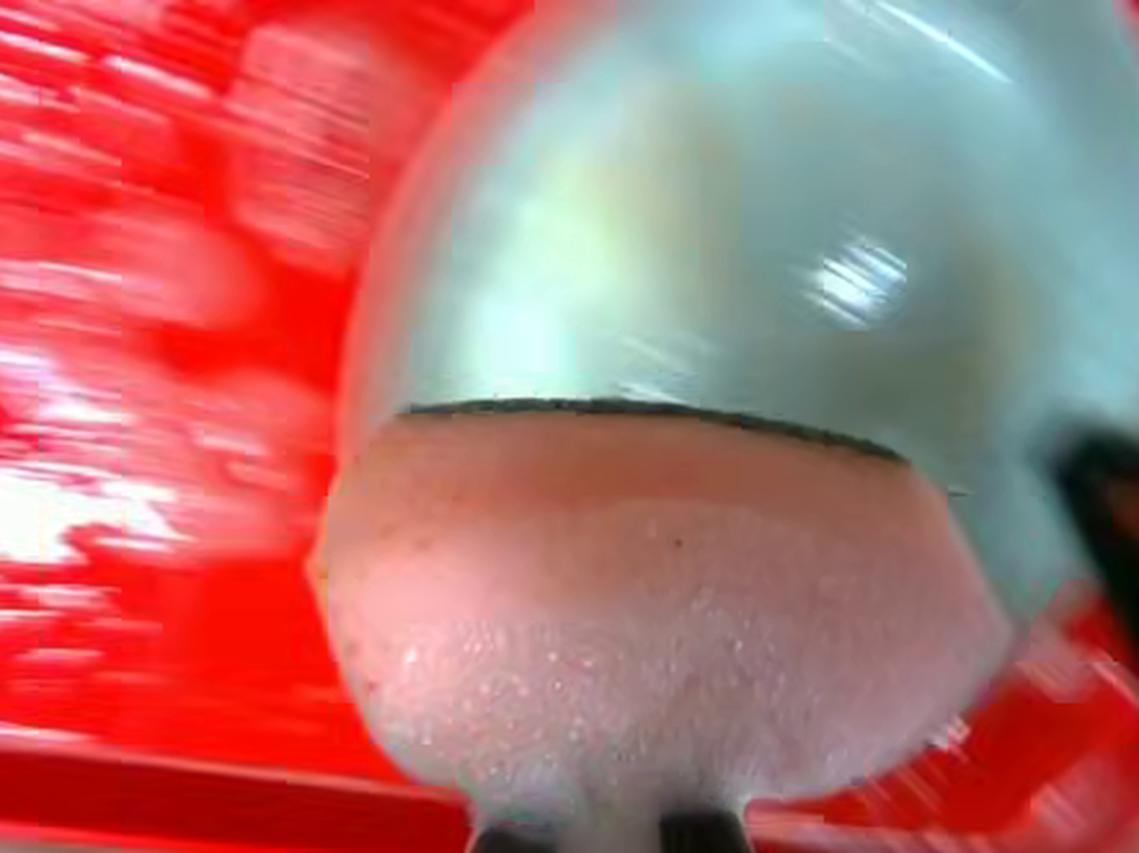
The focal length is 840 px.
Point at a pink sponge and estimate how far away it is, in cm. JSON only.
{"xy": [657, 634], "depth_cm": 6.9}
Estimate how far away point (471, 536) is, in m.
0.070
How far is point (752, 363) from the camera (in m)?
0.193
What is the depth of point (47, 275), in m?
0.153
